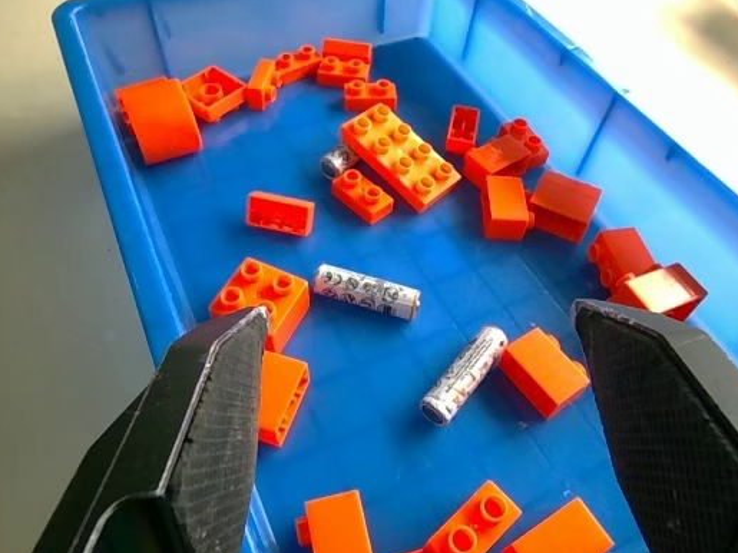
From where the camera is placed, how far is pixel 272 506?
18.8 centimetres

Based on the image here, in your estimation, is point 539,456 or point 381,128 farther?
point 381,128

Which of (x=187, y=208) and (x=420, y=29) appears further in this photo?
(x=420, y=29)

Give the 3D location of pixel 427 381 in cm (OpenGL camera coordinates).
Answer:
(2.3, -4.1, -21.9)

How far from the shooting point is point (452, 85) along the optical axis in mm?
335

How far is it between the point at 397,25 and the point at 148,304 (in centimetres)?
26.4

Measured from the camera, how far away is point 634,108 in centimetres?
24.3

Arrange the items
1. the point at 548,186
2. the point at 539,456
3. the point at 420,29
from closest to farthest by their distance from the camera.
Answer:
the point at 539,456, the point at 548,186, the point at 420,29

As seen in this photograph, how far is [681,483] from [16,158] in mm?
320

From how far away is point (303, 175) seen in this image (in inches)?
11.29

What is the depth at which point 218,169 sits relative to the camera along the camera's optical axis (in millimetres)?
286

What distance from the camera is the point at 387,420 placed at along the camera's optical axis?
0.682 ft

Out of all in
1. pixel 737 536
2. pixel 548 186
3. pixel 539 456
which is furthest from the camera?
pixel 548 186

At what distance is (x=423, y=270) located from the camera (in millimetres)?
253

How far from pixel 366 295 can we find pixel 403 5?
212 millimetres

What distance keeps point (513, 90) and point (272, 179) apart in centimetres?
13.5

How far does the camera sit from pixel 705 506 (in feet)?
0.208

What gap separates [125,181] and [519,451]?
173 millimetres

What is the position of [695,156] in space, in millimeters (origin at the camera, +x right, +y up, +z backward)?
(129, 47, -225)

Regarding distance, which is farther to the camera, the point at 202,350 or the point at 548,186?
the point at 548,186

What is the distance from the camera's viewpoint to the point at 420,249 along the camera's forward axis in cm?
26.0

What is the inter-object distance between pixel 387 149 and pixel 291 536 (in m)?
0.178

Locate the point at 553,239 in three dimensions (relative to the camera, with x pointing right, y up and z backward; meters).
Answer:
(0.087, 0.017, -0.268)
